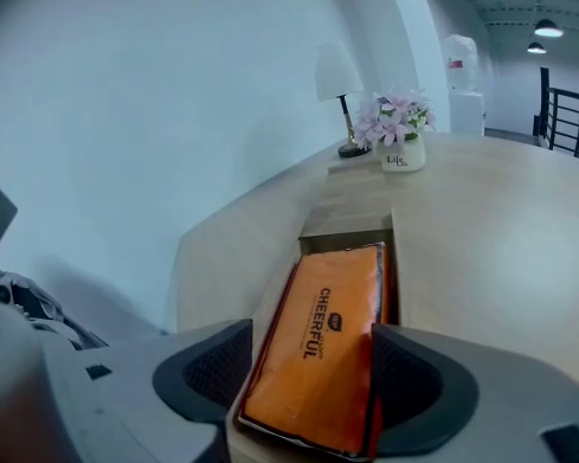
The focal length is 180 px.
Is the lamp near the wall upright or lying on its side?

The lamp is upright.

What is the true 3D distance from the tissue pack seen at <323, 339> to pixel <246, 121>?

The direct distance between the tissue pack seen at <323, 339> and pixel <246, 121> works out to 29.6 inches.

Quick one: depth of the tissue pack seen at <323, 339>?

The estimated depth of the tissue pack seen at <323, 339> from the camera is 4.1 inches.

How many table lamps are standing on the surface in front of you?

There is one table lamp.

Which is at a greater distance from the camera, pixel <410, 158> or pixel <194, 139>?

Measured from the camera, the farther of pixel <410, 158> and pixel <194, 139> is pixel <194, 139>.

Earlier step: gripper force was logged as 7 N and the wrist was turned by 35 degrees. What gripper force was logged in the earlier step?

7 N

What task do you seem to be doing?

I seem to be picking up the orange packet from the narrow box or placing it there.

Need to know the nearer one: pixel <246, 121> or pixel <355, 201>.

When pixel <246, 121> and pixel <355, 201> are compared by distance to the camera, the closer is pixel <355, 201>.

